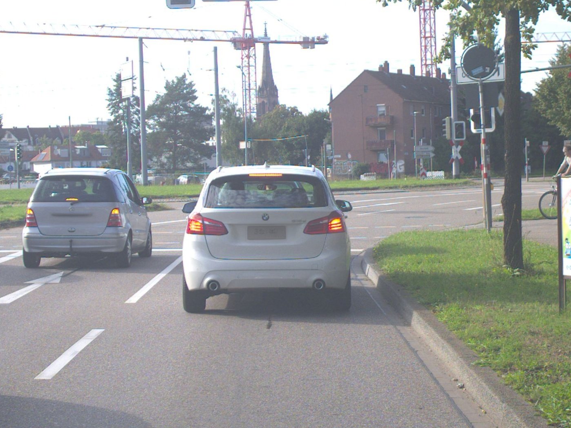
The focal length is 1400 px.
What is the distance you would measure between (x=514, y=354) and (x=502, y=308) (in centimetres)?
319

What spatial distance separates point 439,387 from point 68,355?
3.31 m

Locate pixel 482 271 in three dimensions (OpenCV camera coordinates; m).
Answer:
(2.38, 0.69, 16.91)

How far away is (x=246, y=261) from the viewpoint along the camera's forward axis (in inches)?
561

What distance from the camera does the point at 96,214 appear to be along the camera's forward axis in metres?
21.4

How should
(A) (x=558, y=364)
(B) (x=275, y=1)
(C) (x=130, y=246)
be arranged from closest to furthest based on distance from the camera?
(A) (x=558, y=364), (C) (x=130, y=246), (B) (x=275, y=1)

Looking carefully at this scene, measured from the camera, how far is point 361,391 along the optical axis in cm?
978

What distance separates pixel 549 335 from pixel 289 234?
3.98 m

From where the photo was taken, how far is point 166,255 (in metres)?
24.3

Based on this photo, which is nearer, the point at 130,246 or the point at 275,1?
the point at 130,246

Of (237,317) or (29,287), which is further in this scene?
(29,287)

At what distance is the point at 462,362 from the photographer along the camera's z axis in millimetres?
10221

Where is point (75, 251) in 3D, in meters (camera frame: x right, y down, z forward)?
(-3.20, 0.57, 21.40)

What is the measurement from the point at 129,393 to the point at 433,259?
10.6m

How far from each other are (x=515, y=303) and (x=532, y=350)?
11.7ft

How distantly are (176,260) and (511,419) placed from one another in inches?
613

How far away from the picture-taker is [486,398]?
8.80 metres

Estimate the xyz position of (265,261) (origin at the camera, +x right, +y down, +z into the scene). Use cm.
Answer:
(-21, 48, 1423)

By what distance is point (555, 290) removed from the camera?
14.8 metres

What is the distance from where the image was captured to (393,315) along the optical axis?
14538 mm

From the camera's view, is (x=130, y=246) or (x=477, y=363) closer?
(x=477, y=363)

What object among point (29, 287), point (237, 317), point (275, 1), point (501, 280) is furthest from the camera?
point (275, 1)

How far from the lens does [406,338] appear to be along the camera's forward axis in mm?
12566
